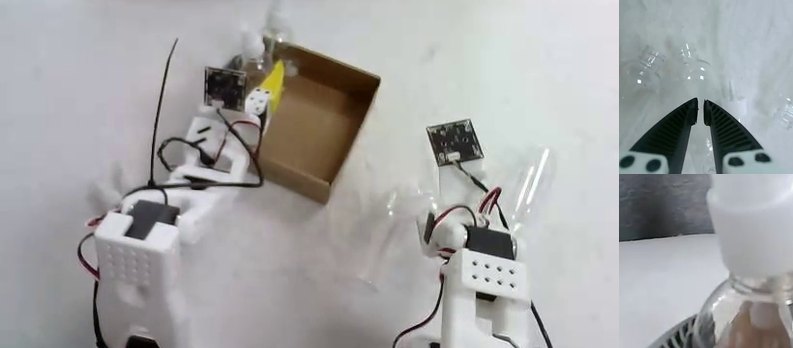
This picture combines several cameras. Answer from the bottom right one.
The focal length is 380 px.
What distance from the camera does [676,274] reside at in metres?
0.290

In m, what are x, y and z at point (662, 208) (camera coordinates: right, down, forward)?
(-0.039, -0.047, 0.347)

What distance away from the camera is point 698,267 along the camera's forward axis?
298mm

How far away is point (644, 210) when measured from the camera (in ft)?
1.154

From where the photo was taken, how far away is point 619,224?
364mm

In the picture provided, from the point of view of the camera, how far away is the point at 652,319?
256 mm

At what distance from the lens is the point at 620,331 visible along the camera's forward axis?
248mm

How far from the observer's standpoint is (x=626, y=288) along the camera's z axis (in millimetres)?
277

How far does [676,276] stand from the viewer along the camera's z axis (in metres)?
0.288

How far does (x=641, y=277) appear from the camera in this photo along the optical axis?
11.27 inches

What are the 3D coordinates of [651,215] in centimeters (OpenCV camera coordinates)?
(-4.9, -4.2, 35.4)
